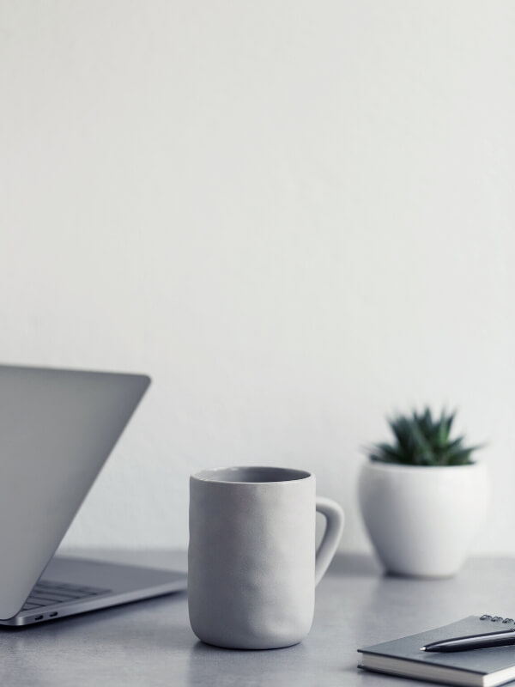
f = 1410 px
Question: What's the end-to-end length of the mug rim? No need to be exact.
Answer: Maybe 82 mm.

Question: I'd like the distance from the camera to the gray ceramic mug. No need to be exact.
Answer: Somewhere near 893 mm.

Question: Sanity check: how long is the mug handle really? No need to be exact.
Answer: Looks like 60 mm.

Question: Please estimate how far the mug handle at pixel (329, 534) lies from the white ceramic pot at pixel (422, 514). No need to be exact.
Answer: Approximately 180 mm.

Question: would the white ceramic pot be more than 70 mm across
Answer: yes

